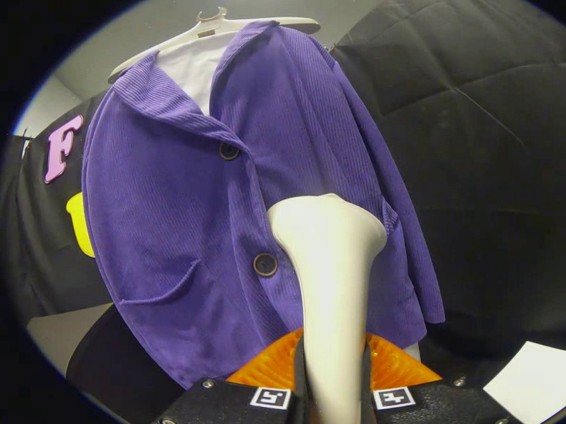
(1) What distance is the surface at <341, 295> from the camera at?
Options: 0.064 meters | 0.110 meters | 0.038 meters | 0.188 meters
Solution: 0.110 meters
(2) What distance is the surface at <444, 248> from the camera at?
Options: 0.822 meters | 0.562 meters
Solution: 0.562 meters
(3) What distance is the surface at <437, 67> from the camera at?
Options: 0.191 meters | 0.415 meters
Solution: 0.415 meters
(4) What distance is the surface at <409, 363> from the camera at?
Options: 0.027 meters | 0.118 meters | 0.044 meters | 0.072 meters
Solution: 0.072 meters
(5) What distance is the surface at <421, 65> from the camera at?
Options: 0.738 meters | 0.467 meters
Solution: 0.467 meters
